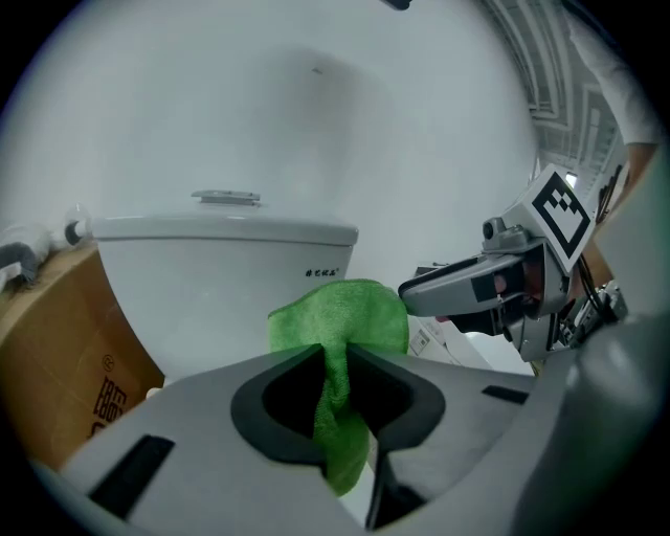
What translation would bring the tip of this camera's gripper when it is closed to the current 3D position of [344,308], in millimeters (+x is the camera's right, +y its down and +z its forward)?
(0, -25, 1)

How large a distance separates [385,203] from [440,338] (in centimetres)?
50.5

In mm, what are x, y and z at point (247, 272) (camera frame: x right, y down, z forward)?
(-102, 5, 173)

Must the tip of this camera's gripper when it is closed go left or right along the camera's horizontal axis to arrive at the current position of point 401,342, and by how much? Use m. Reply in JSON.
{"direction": "right", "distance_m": 0.044}

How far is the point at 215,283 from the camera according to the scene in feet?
0.529

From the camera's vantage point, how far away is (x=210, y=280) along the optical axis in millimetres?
157

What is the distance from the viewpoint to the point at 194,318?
169mm

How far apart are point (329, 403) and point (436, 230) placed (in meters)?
0.732

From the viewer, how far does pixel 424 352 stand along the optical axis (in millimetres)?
532

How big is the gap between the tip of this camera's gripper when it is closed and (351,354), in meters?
0.016

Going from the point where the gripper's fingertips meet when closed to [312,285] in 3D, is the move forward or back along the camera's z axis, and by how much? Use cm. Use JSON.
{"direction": "forward", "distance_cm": 10.9}

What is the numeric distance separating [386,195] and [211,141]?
1.490 feet

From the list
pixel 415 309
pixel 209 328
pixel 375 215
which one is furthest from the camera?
pixel 375 215

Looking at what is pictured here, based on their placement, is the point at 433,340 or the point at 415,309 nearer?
the point at 415,309

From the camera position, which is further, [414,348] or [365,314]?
[414,348]

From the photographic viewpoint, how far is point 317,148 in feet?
1.002

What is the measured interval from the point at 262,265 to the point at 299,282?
0.179 ft

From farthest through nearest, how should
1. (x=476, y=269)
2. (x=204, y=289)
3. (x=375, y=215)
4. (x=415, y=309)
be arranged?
(x=375, y=215) > (x=204, y=289) > (x=415, y=309) > (x=476, y=269)

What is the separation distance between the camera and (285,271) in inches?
7.56

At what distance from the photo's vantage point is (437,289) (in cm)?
10.6

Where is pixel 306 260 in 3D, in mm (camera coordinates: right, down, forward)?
(-35, -10, 196)

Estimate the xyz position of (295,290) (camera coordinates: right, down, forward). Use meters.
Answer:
(-0.053, 0.030, 0.211)

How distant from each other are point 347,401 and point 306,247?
0.159m

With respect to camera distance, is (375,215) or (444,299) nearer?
(444,299)

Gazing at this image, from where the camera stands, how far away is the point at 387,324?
0.115 m

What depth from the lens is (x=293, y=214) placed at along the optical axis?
0.587 feet

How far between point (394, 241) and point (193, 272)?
0.553 meters
